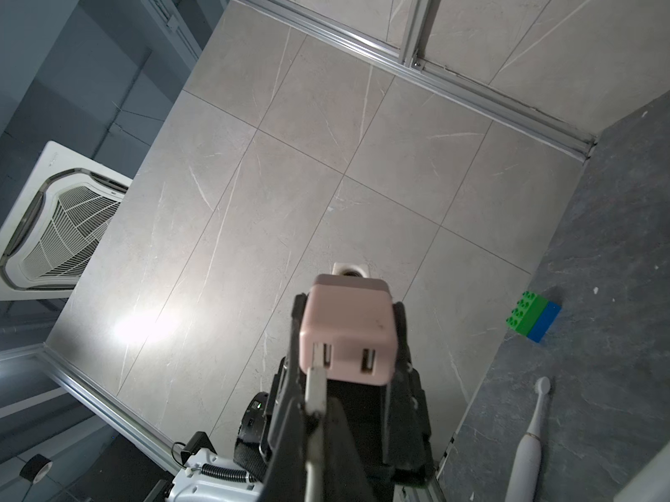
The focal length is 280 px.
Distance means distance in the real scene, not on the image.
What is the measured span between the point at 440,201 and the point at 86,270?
887 millimetres

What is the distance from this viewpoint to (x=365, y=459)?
0.16 meters

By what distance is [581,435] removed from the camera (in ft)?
1.09

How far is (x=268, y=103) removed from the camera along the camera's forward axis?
71.3cm

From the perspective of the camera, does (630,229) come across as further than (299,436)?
Yes

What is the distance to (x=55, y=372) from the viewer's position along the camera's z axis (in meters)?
0.61

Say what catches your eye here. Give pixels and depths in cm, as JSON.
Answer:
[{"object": "pale pink wall adapter", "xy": [346, 338], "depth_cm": 11.3}, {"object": "dark stone floor", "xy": [649, 217], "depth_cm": 39.0}, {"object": "green-and-blue toy brick", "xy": [533, 320], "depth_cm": 46.1}, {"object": "electric toothbrush", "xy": [526, 456], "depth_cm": 36.1}, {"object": "white USB plug", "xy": [316, 383], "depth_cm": 8.7}]

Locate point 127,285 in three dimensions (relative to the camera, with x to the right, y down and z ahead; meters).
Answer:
(-0.514, 0.080, 0.665)

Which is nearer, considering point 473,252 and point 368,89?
point 473,252

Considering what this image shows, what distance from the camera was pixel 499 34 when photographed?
54.7cm

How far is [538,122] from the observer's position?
65.6 centimetres

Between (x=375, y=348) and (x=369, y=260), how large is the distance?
0.55 metres

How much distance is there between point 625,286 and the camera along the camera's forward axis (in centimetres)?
37.3

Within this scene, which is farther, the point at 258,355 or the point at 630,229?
the point at 258,355

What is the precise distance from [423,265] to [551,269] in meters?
0.22

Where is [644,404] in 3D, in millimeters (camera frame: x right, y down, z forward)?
(298, 139, 292)

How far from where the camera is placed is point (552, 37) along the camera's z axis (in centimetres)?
50.7

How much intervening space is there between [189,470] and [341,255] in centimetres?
45.0
